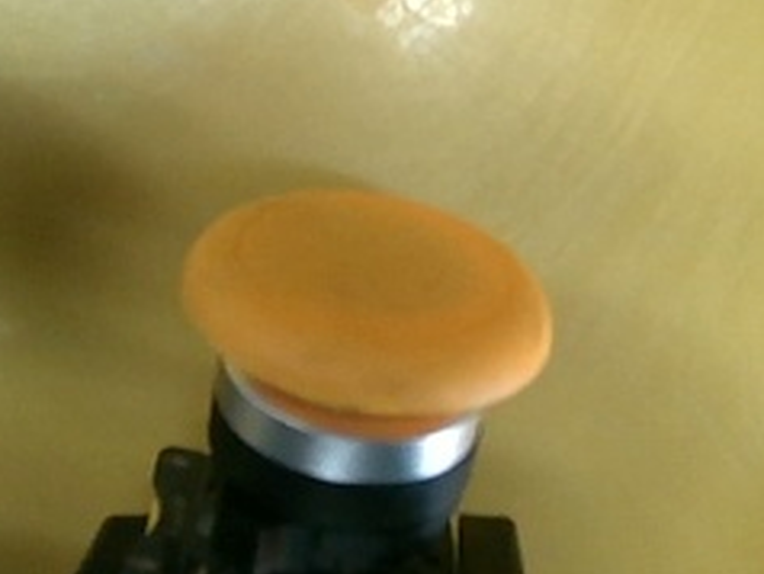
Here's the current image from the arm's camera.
> What's the orange-capped button at column 370, row 312's width? Answer in a sentence.
To grasp the orange-capped button at column 370, row 312, the gripper must open about 3.8 centimeters.
